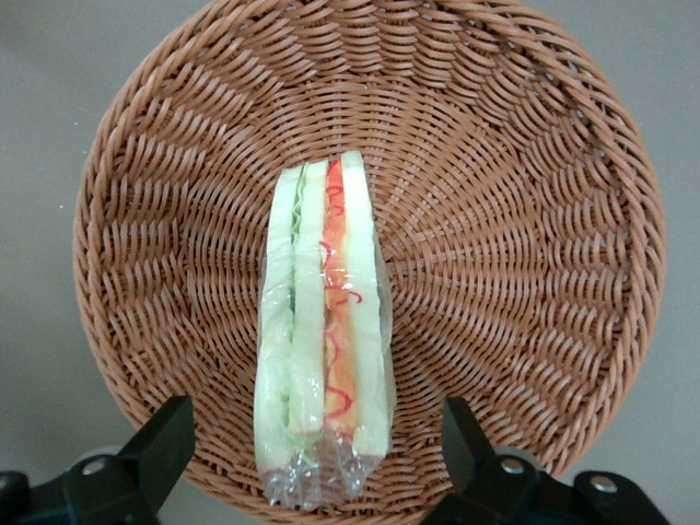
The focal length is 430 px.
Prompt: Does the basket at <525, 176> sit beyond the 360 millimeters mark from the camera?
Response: no

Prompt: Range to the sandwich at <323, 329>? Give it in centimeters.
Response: 16.7 centimeters

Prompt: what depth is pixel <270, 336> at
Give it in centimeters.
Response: 17.0 centimeters

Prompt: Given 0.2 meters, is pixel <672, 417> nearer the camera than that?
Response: no

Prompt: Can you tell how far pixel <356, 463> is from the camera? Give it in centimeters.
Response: 14.7 centimeters

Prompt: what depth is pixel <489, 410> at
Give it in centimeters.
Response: 25.3 centimeters

